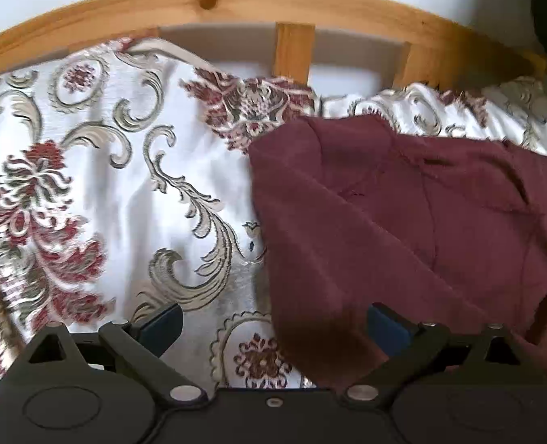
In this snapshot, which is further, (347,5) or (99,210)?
(347,5)

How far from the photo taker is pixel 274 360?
18.1 centimetres

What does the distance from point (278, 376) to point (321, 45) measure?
0.390 m

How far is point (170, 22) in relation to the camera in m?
0.284

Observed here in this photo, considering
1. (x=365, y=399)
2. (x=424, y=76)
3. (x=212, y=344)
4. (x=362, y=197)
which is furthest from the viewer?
(x=424, y=76)

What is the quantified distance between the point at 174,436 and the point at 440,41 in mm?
509

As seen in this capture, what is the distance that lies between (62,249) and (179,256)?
0.096 meters

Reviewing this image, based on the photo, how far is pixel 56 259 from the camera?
183 mm

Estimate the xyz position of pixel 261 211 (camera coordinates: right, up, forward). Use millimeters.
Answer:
(-9, 8, 224)

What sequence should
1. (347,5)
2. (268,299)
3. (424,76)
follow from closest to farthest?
(268,299) < (347,5) < (424,76)

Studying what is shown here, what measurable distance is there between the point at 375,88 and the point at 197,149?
293mm

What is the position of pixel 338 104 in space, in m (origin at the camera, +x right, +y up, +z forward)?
(0.079, 0.144, 0.343)

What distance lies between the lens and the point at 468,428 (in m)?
0.042

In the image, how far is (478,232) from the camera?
23.1 cm

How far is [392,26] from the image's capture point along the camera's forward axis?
32.4cm

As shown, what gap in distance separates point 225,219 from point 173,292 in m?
0.077

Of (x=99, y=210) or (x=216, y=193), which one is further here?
(x=216, y=193)

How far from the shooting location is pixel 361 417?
52 mm

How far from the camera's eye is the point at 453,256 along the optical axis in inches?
8.72

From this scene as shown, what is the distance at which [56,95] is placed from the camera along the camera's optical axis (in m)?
0.219

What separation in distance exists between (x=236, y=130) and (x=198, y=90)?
0.065 meters

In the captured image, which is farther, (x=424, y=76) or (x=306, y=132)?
(x=424, y=76)

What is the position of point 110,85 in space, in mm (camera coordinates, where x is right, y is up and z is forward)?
(-167, 141, 254)
